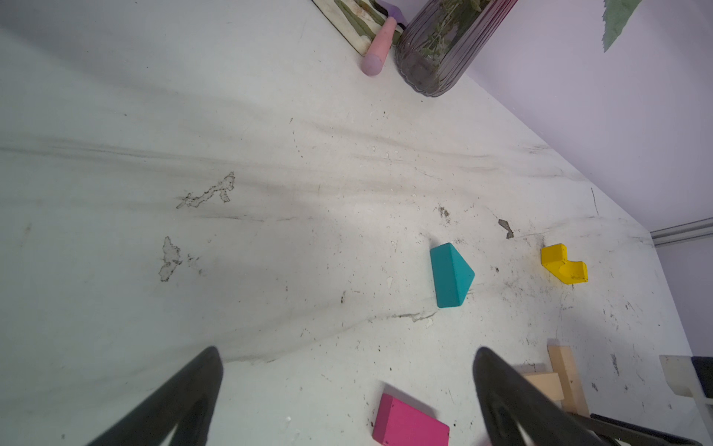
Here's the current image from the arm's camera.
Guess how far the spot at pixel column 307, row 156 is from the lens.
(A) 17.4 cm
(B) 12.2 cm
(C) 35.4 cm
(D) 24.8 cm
D
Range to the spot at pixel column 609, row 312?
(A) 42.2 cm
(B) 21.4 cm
A
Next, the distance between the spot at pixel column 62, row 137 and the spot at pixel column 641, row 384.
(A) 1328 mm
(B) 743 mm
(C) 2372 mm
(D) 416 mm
B
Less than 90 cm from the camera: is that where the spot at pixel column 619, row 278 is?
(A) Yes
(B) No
A
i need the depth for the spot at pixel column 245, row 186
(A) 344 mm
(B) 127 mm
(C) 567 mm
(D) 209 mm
D
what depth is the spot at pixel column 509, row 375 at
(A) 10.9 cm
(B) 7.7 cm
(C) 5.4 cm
B
